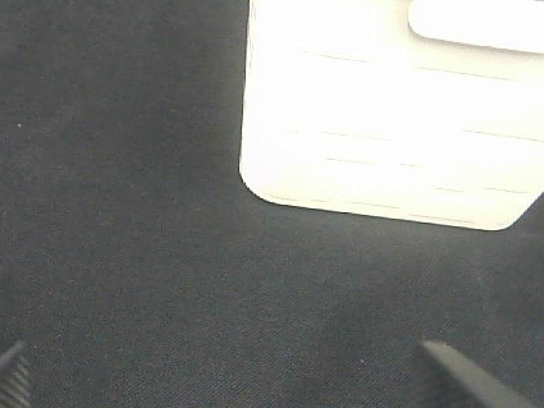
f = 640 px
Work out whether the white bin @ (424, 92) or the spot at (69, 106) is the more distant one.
The spot at (69, 106)
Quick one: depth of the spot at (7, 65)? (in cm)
Around 51.3 cm
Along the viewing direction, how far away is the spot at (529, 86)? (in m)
Around 0.371 m
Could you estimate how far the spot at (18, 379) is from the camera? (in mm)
Around 109 mm
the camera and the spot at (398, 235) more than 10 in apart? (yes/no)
Yes
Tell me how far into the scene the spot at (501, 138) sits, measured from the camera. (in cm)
Around 40.7 cm
